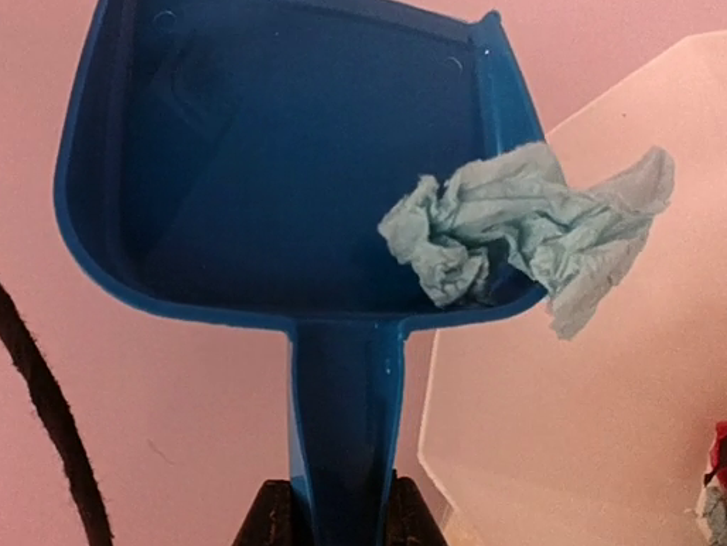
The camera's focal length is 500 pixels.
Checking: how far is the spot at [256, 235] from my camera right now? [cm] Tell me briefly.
From the lens, the spot at [256, 235] is about 11.1 cm away.
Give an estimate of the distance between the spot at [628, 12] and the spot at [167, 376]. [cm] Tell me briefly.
Between the spot at [628, 12] and the spot at [167, 376], the distance is 51.9 cm.
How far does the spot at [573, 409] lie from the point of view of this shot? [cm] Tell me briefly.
The range from the camera to the spot at [573, 409] is 24.6 cm.
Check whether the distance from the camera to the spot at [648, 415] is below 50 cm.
Yes.
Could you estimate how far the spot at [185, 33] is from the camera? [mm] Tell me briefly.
The spot at [185, 33] sits 116 mm from the camera.
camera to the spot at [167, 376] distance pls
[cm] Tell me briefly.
The range from the camera to the spot at [167, 376] is 41.0 cm.
